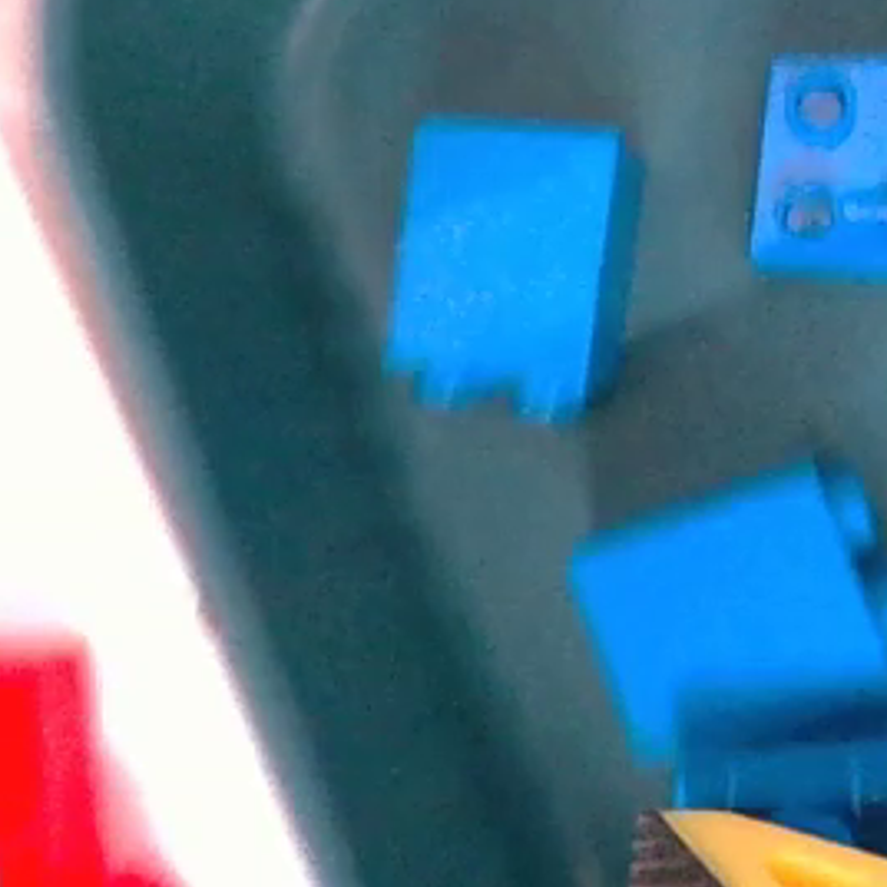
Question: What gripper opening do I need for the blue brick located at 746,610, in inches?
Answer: ~1.7 inches.

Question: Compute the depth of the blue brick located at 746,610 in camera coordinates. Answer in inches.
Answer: ~7.3 inches.

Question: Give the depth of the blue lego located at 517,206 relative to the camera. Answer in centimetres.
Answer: ~19.6 centimetres.

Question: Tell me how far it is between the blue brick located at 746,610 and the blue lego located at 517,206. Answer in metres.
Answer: ~0.068 metres.

